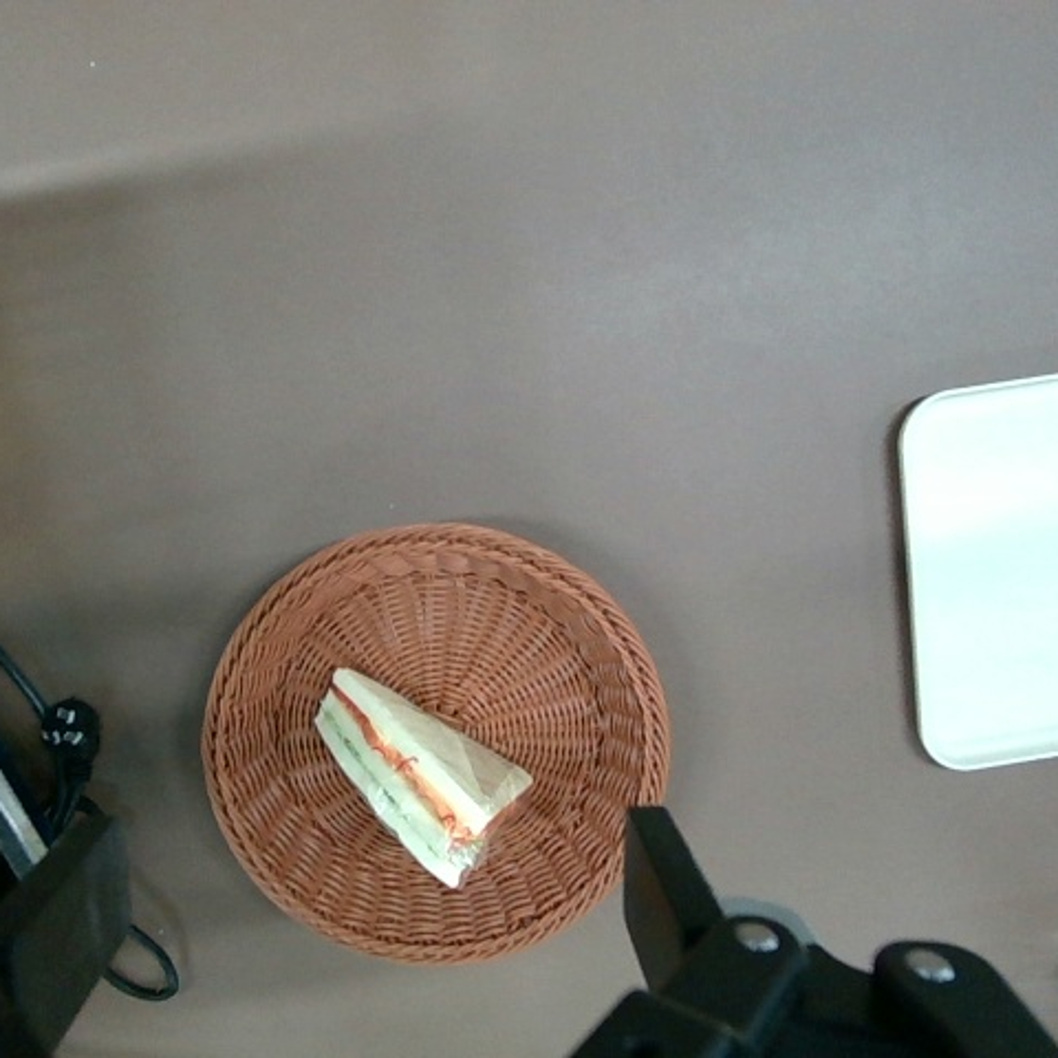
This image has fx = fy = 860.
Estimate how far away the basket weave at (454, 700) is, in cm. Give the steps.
Real size ≈ 28.8 cm
Endpoints: (331, 935), (535, 546)
Apparent size = √((535 - 331)² + (935 - 546)²) = 439 px
Distance = focal length · real size / apparent size = 860 · 28.8 / 439 = 56.4 cm
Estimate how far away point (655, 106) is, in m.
0.528
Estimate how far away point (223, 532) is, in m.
0.565
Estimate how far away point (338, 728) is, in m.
0.538
